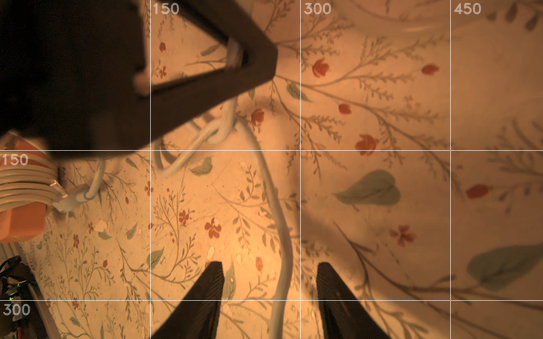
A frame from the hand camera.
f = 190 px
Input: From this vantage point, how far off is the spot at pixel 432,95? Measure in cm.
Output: 10.0
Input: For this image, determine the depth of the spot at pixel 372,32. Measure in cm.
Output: 11.4
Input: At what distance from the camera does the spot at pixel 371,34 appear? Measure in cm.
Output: 11.4
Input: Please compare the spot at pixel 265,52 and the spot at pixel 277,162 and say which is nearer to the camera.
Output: spot at pixel 265,52
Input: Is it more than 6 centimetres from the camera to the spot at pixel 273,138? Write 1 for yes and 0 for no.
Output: 1
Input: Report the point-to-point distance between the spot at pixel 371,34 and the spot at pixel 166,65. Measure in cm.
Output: 19.2
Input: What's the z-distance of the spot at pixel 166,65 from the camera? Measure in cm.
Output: 19.9
